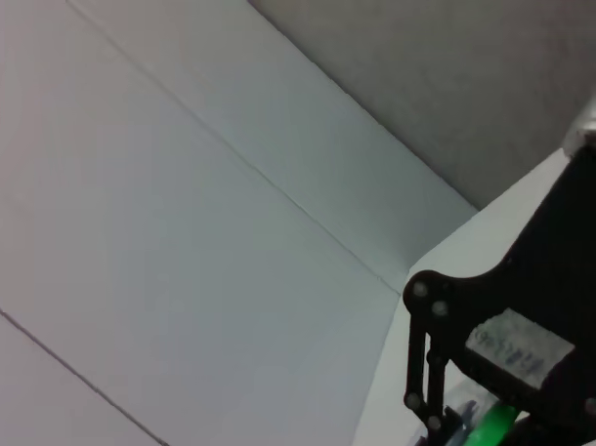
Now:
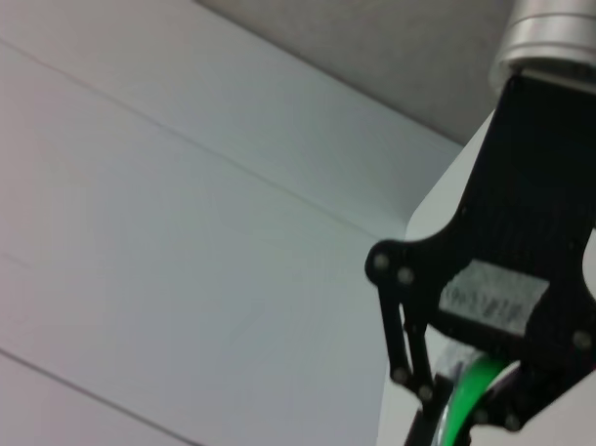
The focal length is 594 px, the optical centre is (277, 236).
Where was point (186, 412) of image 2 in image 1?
[154, 400]
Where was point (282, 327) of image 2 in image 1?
[267, 339]
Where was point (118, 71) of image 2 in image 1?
[164, 52]
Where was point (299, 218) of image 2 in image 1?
[306, 237]
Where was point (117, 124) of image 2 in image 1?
[152, 102]
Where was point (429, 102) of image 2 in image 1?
[454, 158]
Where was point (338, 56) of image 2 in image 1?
[377, 92]
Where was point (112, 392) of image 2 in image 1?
[86, 362]
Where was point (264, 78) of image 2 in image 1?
[302, 95]
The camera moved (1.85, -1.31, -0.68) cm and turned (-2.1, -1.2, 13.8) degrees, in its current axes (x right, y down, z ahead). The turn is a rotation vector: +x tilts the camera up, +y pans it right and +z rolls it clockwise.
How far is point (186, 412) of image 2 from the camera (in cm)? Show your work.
Same point in image 1: (154, 400)
Lens distortion: small
Corrected for the turn = (154, 400) rotated by (2.1, 1.2, -13.8) degrees = (207, 399)
Disparity in x = 207 - 186 = 21 px
Pixels from centre = 207 - 277 = -70 px
Depth = (focal length × move right - pixels from centre × move ahead) / disparity = (594 × 1.85 - (-70) × (-0.68)) / 21 = (1098.9 - 47.6) / 21 = 1051.3 / 21 = 50.1 cm
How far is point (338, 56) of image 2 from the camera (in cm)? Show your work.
Same point in image 1: (377, 92)
Lens distortion: small
Corrected for the turn = (377, 92) rotated by (2.1, 1.2, -13.8) degrees = (350, 47)
Disparity in x = 350 - 338 = 12 px
Pixels from centre = 350 - 277 = 73 px
Depth = (focal length × move right - pixels from centre × move ahead) / disparity = (594 × 1.85 - 73 × (-0.68)) / 12 = (1098.9 - (-49.64)) / 12 = 1148.54 / 12 = 95.7 cm
